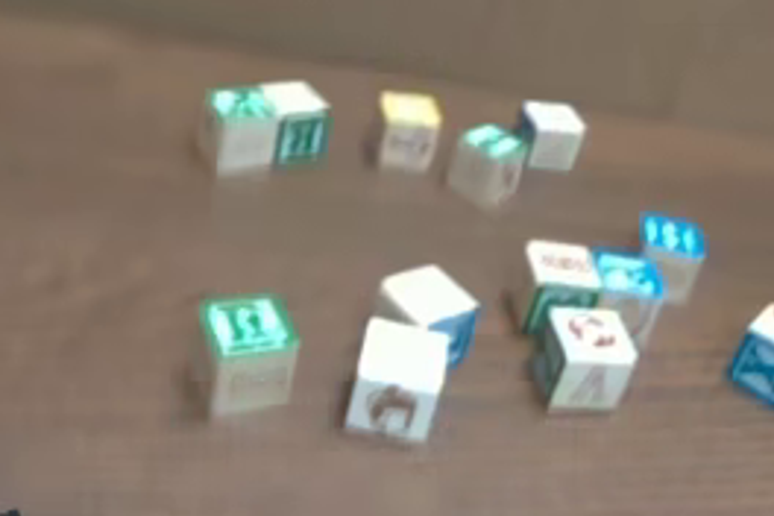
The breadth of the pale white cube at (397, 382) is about 0.03 meters.
